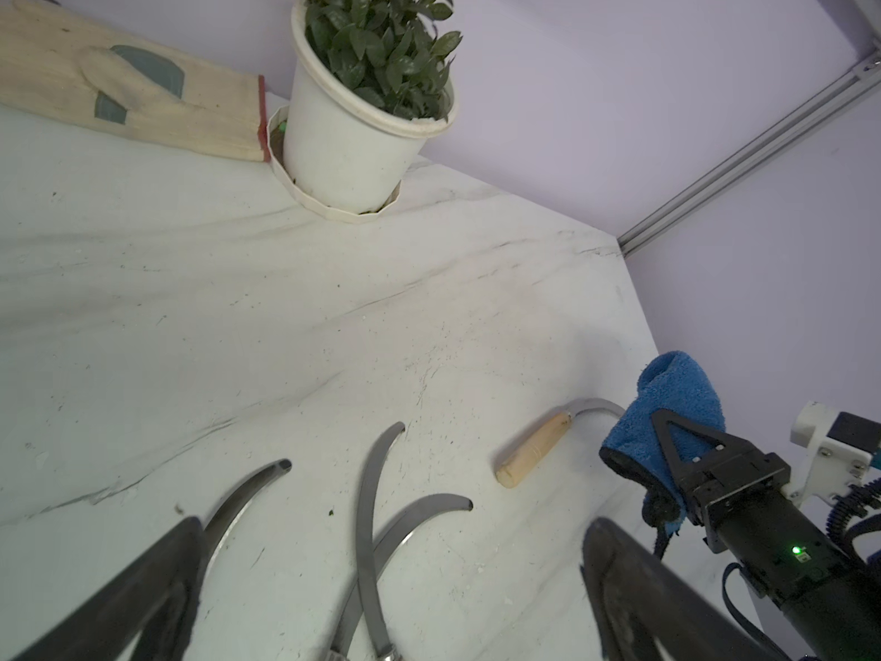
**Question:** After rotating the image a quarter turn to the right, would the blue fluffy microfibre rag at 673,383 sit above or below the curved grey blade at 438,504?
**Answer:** below

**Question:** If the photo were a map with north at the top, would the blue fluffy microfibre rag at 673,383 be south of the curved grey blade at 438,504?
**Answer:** no

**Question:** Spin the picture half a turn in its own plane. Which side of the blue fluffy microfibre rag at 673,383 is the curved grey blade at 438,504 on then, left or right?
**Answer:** right

